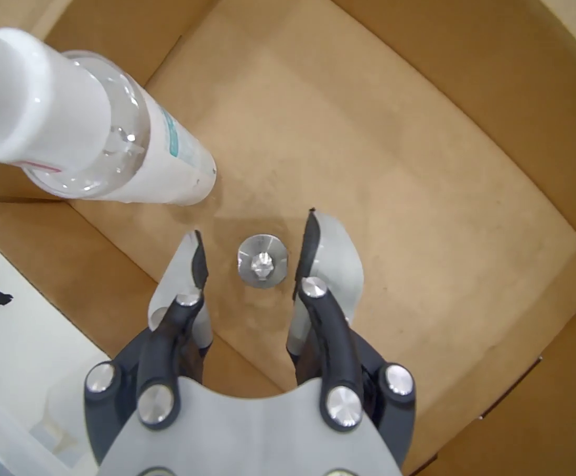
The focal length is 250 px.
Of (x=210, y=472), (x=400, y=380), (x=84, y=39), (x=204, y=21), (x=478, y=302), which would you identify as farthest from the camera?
(x=478, y=302)

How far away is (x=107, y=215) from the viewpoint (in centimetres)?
14.7

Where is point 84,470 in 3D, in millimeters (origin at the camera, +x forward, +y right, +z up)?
(177, -168, -195)

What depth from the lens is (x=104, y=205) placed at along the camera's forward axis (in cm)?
14.7

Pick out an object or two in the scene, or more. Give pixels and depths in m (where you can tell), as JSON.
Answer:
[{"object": "spray bottle", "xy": [107, 138], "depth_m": 0.055}, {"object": "small metal stud", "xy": [262, 265]}]

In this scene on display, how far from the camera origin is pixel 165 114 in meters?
0.080

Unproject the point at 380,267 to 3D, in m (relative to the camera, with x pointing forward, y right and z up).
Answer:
(0.158, 0.055, -0.018)

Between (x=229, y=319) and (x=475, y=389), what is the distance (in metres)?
0.171

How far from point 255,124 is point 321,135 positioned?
1.55 inches

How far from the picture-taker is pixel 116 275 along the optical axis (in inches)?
5.18

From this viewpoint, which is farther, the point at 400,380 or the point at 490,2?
the point at 490,2

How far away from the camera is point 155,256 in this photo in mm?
152

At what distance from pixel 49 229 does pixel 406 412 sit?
176mm

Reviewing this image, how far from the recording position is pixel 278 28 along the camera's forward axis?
0.139m

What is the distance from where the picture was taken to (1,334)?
0.520 ft

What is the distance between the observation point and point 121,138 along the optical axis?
0.190 ft

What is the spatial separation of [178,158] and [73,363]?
0.186 metres

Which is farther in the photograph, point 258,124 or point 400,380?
point 258,124
